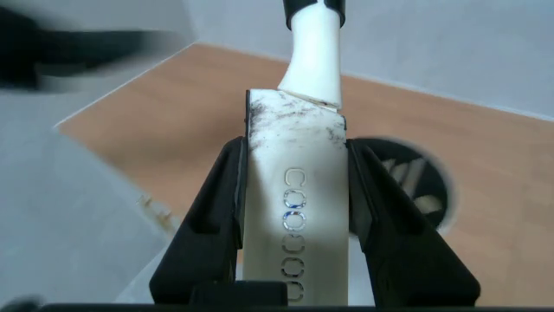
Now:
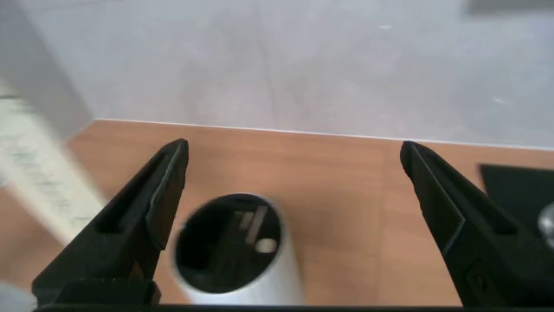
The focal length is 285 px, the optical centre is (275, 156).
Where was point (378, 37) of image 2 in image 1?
out of view
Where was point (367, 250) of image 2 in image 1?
[501, 241]
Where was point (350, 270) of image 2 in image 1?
[476, 257]
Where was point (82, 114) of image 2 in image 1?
[190, 34]
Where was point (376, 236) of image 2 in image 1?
[514, 227]
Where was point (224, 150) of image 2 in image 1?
hidden
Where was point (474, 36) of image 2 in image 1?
out of view
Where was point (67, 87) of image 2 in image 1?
[181, 3]
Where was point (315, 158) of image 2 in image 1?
[438, 123]
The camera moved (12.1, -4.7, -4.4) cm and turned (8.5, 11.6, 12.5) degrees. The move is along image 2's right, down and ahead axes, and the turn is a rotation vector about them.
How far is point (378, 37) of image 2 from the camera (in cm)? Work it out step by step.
Same point in image 1: out of view, so can't triangulate
Depth ≈ 61.5 cm
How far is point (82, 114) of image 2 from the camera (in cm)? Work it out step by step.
Same point in image 1: (190, 34)
Lens distortion: small
Without the rotation = (190, 34) rotated by (-8.5, -11.6, -12.5) degrees = (107, 101)
Disparity in x = 107 - 82 = 25 px
Pixels from centre = 107 - 275 = -168 px
Depth = (focal length × move right - pixels from centre × move ahead) / disparity = (285 × 12.1 - (-168) × (-4.4)) / 25 = (3448.5 - 739.2) / 25 = 2709.3 / 25 = 108.4 cm
